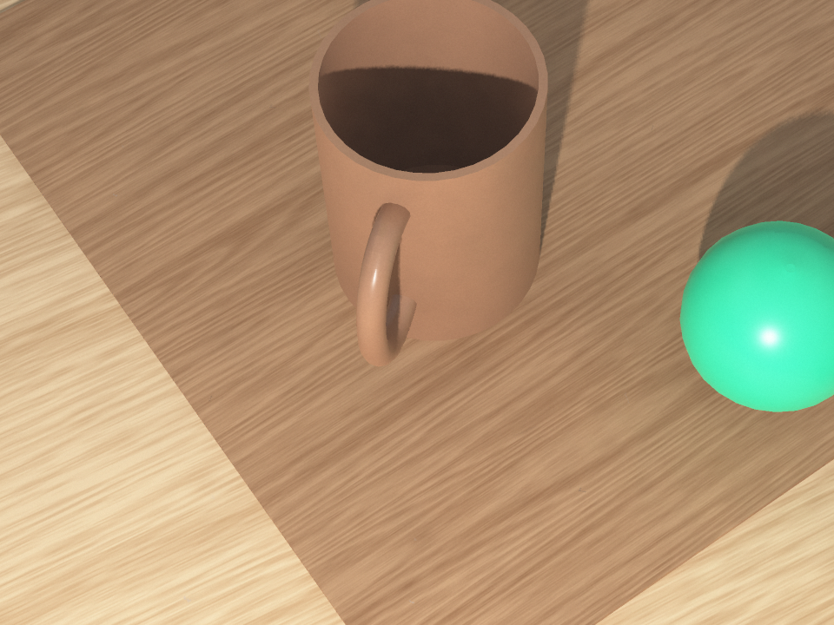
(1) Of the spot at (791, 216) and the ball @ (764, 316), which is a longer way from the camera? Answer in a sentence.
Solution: Given the spot at (791, 216) and the ball @ (764, 316), the farther one from the lens is the spot at (791, 216).
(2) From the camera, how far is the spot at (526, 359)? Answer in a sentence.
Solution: The scene depth at the spot at (526, 359) is 663 millimeters.
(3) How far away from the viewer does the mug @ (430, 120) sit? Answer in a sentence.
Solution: Relative to the camera, the mug @ (430, 120) sits at a depth of 676 millimeters.
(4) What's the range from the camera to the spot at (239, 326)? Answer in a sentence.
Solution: The spot at (239, 326) appears at a camera distance of 674 millimeters.
